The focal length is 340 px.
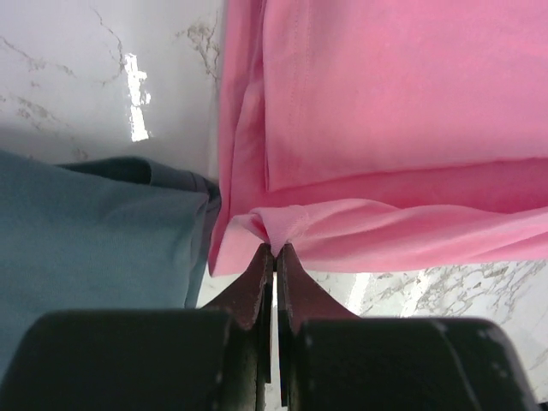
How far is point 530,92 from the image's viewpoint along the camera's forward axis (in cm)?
22.2

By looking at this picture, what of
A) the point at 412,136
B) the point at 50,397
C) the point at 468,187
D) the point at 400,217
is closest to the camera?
the point at 50,397

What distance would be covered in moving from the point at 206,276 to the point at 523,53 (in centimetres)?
24.6

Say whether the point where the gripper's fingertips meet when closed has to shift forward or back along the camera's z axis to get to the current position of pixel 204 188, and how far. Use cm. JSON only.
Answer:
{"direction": "forward", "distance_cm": 3.6}

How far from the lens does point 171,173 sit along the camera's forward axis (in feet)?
0.566

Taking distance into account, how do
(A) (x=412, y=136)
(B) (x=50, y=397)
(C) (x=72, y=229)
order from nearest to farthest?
(B) (x=50, y=397)
(C) (x=72, y=229)
(A) (x=412, y=136)

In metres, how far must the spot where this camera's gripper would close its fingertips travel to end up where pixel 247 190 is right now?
0.058

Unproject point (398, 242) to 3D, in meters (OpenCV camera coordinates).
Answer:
(0.073, 0.022, 0.204)

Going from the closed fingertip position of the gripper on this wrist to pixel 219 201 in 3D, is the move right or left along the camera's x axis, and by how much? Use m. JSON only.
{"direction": "left", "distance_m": 0.032}

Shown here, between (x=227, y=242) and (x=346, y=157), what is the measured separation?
9.0 centimetres

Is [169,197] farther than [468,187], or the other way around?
[468,187]

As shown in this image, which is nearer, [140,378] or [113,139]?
[140,378]

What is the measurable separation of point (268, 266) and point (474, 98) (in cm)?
18.8

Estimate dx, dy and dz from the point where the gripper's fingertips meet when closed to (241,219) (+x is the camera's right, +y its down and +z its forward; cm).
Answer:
(-1.7, -1.2, 1.5)

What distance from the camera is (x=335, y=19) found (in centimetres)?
16.7

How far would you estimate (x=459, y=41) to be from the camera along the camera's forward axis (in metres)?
0.191

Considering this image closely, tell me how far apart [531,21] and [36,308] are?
0.317 metres

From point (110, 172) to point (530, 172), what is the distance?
285mm

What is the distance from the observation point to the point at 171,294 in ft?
0.615

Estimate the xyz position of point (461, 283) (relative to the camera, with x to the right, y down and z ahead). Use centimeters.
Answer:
(17.0, 7.2, 31.1)

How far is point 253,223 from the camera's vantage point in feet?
0.505

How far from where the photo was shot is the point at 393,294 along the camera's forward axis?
0.960 ft

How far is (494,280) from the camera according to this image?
1.059 feet

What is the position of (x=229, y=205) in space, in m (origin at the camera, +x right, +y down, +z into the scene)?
(-0.029, -0.001, 0.198)

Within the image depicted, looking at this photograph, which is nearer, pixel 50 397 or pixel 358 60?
pixel 50 397

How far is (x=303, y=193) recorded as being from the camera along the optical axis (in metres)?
0.209

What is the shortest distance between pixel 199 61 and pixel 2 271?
0.442ft
